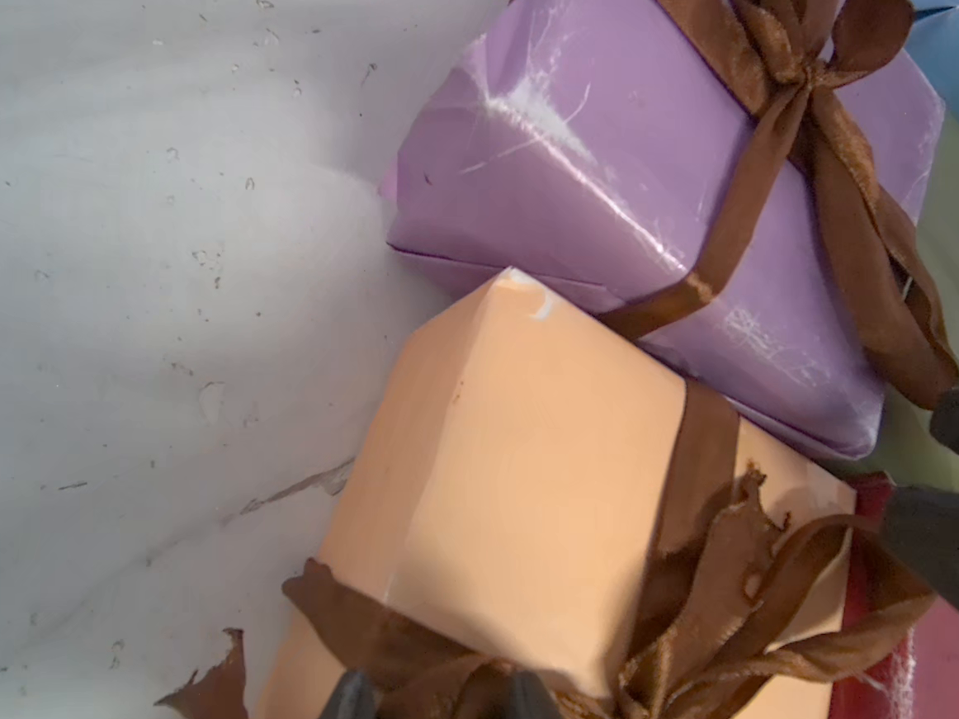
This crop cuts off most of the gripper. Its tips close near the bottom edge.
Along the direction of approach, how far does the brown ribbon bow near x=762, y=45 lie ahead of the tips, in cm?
About 10.2 cm.
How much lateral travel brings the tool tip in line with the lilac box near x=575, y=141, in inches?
Right by 1.0 in.
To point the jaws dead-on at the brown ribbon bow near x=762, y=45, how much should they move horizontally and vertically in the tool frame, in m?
Right by 0.080 m, up by 0.097 m.
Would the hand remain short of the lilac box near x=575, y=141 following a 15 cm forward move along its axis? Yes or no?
No.
